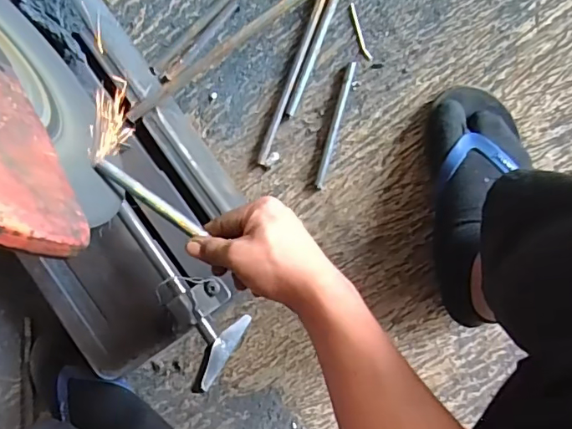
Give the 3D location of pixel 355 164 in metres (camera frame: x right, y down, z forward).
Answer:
(0.085, -0.061, 0.615)

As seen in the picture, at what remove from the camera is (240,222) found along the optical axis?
40.4 centimetres

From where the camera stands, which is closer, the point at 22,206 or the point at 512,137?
the point at 22,206

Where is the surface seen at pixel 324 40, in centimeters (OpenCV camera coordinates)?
(4.6, -20.9, 61.1)

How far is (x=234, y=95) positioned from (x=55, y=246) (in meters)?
0.390

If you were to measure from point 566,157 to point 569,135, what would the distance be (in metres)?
0.026

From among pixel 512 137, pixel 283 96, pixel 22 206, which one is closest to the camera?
pixel 22 206

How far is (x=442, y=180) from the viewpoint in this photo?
555mm

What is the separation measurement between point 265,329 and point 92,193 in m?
0.314

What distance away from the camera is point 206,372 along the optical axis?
502 mm

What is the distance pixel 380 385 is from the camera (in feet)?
0.971

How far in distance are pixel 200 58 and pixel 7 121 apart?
372mm

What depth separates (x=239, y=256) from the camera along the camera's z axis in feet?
1.225

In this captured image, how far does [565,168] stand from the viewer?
0.580 m

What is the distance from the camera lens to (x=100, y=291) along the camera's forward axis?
59.7 cm

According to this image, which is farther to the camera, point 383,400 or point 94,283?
point 94,283

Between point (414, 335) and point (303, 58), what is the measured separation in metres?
0.361

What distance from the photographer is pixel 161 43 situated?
64.5 cm

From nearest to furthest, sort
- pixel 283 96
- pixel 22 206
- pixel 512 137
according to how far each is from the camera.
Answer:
pixel 22 206, pixel 512 137, pixel 283 96

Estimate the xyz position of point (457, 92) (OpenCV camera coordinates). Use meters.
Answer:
(0.195, -0.139, 0.579)

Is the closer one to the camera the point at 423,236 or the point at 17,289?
the point at 423,236

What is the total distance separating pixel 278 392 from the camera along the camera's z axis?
0.635m

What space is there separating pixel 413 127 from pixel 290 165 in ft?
0.504
